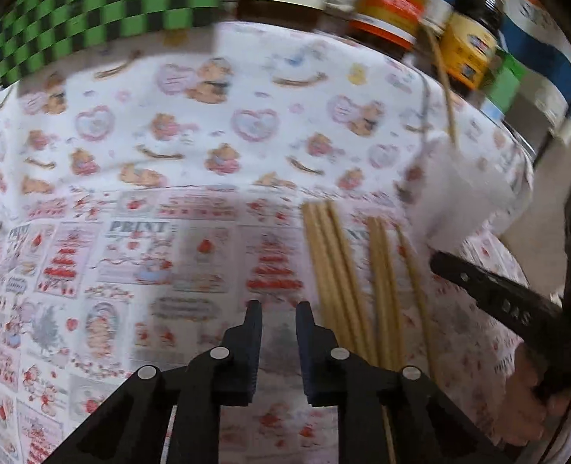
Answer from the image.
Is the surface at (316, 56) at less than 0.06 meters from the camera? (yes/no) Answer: no
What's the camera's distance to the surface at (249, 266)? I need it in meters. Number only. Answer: 0.169
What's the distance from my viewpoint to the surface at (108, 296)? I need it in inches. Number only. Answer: 5.0
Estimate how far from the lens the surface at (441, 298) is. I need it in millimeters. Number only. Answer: 185
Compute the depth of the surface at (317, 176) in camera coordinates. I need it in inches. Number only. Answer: 9.3
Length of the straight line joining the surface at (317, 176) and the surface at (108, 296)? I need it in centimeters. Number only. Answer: 21.3
